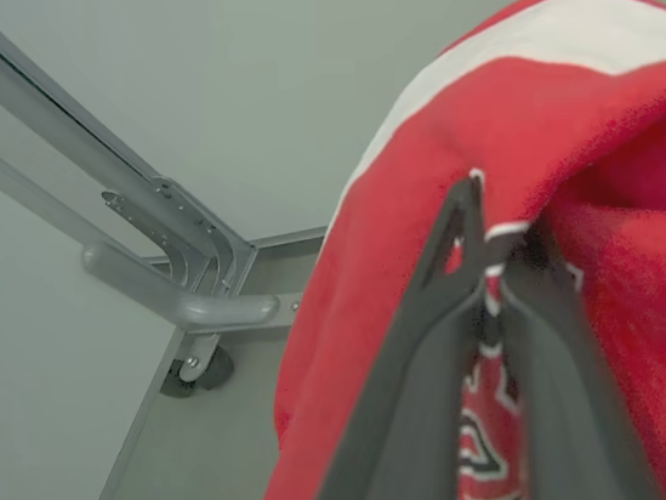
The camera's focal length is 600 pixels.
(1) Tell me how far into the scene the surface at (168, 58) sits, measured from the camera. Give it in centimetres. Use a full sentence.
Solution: The surface at (168, 58) is at a depth of 68.8 centimetres.
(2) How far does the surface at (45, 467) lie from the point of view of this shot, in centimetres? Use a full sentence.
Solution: The surface at (45, 467) sits 74.4 centimetres from the camera.
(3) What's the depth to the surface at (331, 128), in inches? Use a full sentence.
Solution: Along the camera's viewing axis, the surface at (331, 128) is 28.0 inches out.
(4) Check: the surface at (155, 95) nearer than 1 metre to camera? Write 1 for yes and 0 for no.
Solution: 1
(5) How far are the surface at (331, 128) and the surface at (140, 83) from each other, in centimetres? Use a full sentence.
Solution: distance from the surface at (331, 128) to the surface at (140, 83) is roughly 22.5 centimetres
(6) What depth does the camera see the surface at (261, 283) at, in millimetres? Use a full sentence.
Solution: The estimated depth of the surface at (261, 283) from the camera is 919 millimetres.
